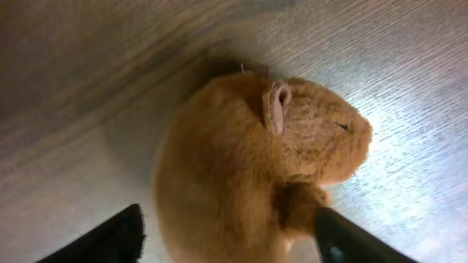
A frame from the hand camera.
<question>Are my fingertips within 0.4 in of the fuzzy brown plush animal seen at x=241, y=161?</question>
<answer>no</answer>
